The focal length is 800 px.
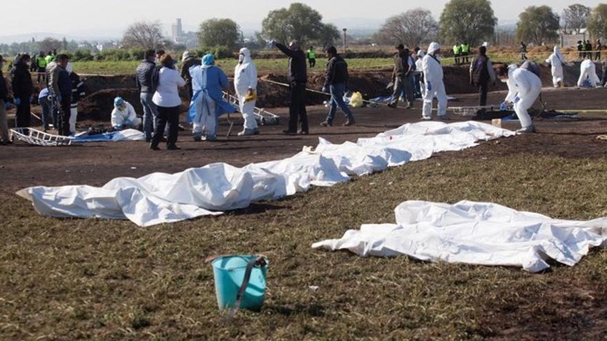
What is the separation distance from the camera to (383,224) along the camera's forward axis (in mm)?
7105

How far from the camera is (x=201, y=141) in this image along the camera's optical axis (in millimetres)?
15367

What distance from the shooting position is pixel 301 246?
22.7 ft

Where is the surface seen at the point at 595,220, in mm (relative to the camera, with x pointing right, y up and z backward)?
(2483, -422, -6770)

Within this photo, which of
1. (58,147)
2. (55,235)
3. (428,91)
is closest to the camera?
(55,235)

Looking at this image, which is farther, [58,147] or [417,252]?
[58,147]

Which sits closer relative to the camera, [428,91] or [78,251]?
[78,251]

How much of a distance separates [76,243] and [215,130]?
8.26 m

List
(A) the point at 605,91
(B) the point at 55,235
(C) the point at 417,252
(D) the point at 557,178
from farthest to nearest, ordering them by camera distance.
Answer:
(A) the point at 605,91 > (D) the point at 557,178 > (B) the point at 55,235 > (C) the point at 417,252

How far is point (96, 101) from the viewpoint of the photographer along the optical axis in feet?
72.8

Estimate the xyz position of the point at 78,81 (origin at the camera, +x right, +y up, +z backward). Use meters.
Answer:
(-4.91, 1.94, -17.36)

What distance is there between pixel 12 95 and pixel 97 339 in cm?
1315

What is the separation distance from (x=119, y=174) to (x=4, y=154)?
12.1 ft

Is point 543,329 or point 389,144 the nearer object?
point 543,329

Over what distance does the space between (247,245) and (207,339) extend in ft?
7.78

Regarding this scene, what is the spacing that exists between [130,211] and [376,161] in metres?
4.11

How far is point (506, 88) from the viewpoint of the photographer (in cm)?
3195

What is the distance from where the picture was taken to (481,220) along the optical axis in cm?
723

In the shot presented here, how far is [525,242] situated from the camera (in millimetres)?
6488

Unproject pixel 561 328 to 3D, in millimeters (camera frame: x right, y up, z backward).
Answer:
(1581, -971, -4875)

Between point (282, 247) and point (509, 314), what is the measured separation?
2342 mm

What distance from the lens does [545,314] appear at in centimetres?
511

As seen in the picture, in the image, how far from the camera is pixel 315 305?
5.33 metres
